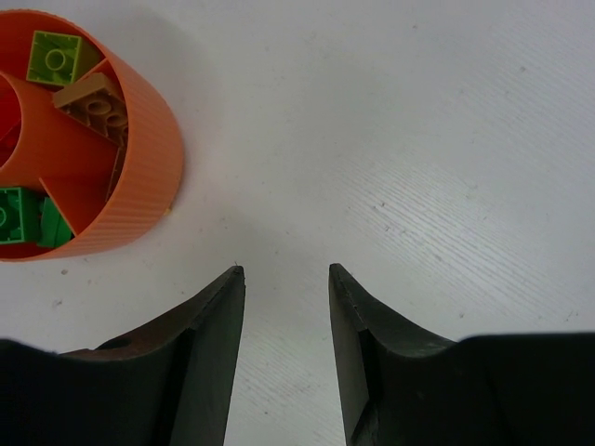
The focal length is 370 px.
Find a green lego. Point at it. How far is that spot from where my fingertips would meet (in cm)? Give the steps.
Where the fingertips would meet: at (286, 273), depth ≈ 14.9 cm
Green lego: at (19, 208), depth ≈ 20.9 cm
Forward = object depth - fingertip depth = 20.9 - 14.9 = 6.0 cm
Right of the fingertips ≈ -15.6 cm
Down from the fingertips ≈ -2.9 cm
Straight-line distance = sqrt(forward^2 + right^2 + down^2) = sqrt(6.0^2 + (-15.6)^2 + (-2.9)^2) = 17.0 cm
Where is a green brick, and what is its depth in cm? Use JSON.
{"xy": [57, 232], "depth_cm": 23.5}
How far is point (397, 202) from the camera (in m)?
0.28
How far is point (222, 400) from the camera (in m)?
0.10
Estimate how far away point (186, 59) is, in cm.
30.1
